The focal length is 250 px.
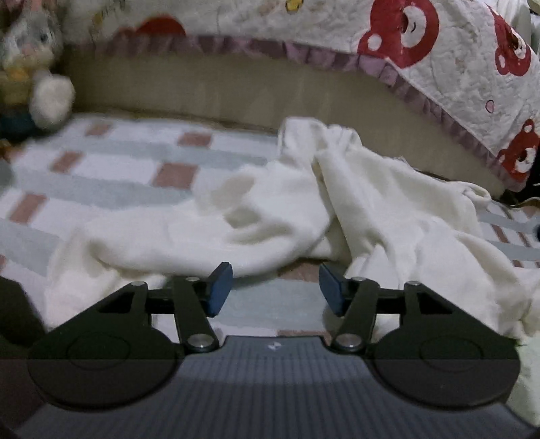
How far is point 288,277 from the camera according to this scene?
290mm

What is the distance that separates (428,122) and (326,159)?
0.442 metres

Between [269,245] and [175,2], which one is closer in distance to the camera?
[269,245]

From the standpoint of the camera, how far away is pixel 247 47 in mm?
452

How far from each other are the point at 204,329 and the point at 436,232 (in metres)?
0.404

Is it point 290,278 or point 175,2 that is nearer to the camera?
point 290,278

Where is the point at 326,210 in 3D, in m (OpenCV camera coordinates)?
(0.065, 0.001, 0.304)

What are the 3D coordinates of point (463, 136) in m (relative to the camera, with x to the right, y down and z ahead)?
(0.532, -0.204, 0.538)

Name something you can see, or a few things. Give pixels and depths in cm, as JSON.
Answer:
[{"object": "bear quilt", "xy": [455, 68], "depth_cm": 43.5}]

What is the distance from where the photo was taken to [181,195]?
359 millimetres

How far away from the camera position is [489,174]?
2.007ft

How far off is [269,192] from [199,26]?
0.422m

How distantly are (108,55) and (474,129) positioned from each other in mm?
991

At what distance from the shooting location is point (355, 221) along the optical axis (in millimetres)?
272

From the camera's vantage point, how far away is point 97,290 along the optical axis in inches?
8.44

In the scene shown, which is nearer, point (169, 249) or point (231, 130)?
point (169, 249)

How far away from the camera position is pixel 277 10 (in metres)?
0.403

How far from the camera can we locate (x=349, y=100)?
536mm
